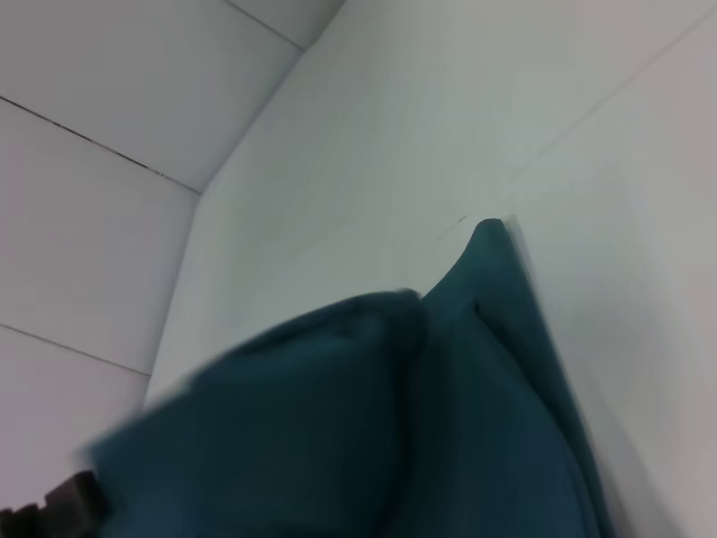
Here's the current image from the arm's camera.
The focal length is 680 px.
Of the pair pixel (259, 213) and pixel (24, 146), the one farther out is pixel (24, 146).
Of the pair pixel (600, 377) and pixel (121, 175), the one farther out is pixel (121, 175).
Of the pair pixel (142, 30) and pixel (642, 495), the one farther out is pixel (142, 30).
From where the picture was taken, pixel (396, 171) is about 580 mm away.
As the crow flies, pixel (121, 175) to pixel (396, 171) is 756 mm.
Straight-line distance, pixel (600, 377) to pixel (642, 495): 55 mm.
